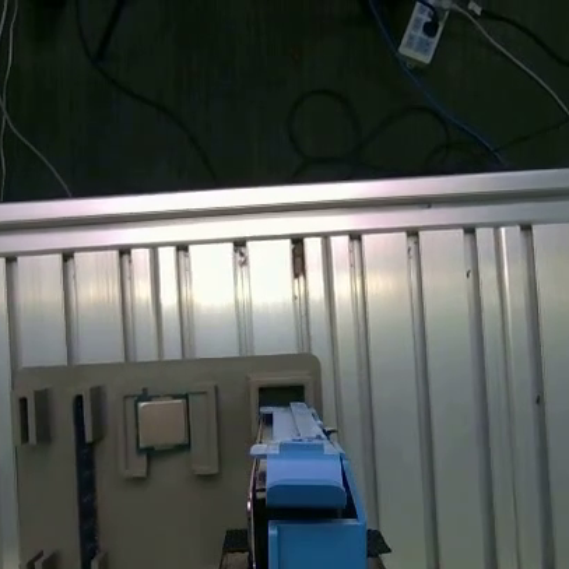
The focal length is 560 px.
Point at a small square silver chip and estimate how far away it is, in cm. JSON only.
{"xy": [162, 424], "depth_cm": 36.5}
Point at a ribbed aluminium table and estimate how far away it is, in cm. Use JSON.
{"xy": [519, 421], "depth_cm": 38.5}
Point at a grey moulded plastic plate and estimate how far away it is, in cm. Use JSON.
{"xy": [59, 477], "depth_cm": 37.4}
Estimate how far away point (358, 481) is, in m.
0.380
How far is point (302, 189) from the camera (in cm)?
38.4
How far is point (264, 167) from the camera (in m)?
1.232
